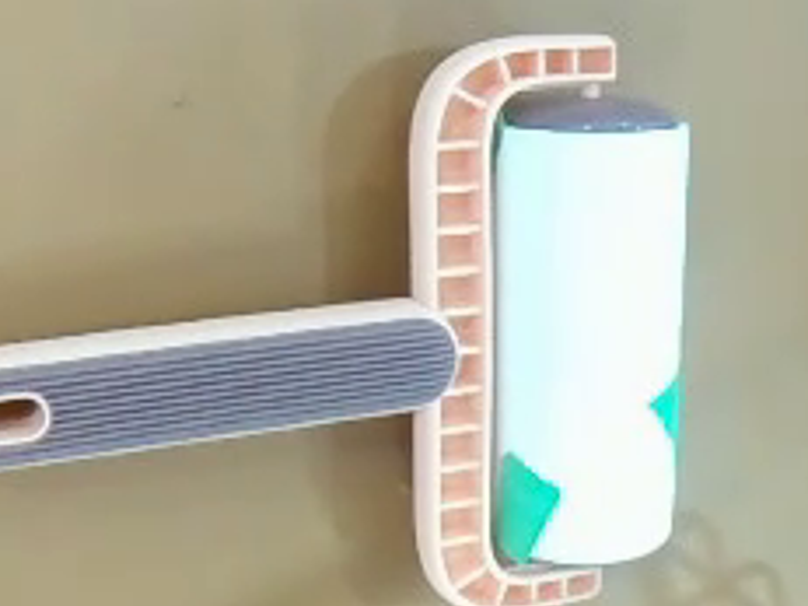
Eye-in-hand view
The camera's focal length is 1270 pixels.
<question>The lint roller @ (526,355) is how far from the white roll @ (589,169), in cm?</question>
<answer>I get 4.2 cm.</answer>
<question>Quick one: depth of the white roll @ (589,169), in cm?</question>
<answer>Roughly 25.0 cm.</answer>
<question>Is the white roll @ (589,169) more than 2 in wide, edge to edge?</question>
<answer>no</answer>
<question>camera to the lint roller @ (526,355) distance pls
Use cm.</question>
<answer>Approximately 26.7 cm.</answer>
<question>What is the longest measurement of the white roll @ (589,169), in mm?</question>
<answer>Around 103 mm long.</answer>
